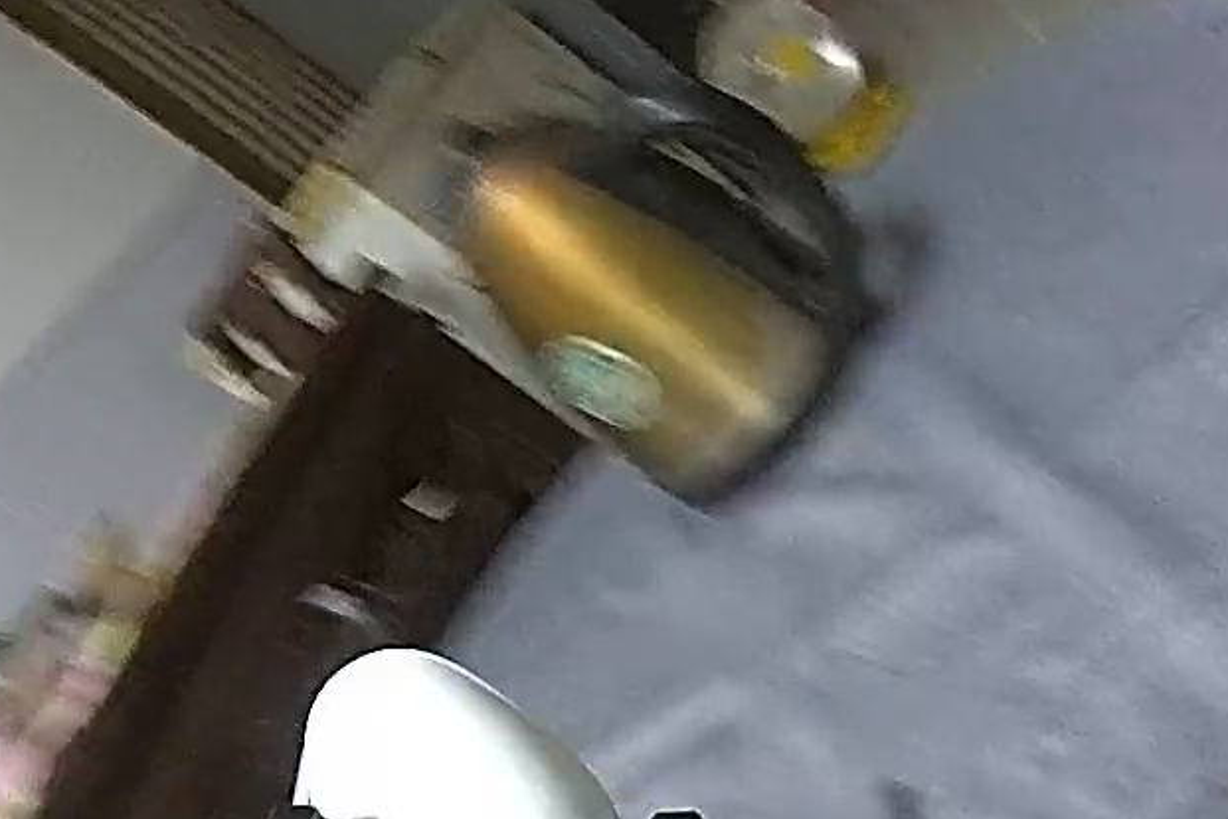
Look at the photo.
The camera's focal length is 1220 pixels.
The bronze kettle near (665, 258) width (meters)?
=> 0.21 meters
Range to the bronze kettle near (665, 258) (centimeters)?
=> 59 centimeters
